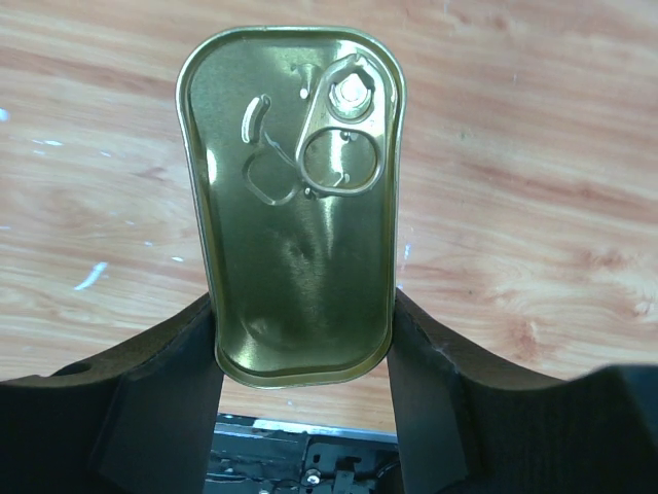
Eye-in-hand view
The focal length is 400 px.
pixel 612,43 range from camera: 12.5 inches.
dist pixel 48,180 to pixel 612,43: 18.0 inches.
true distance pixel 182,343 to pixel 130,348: 0.4 inches.
